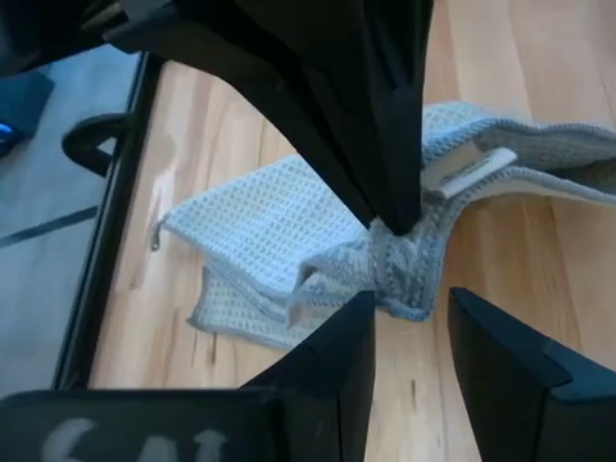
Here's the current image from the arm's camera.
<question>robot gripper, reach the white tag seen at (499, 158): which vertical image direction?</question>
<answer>Up.</answer>
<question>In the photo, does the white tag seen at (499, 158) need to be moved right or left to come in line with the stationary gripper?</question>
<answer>Left.</answer>
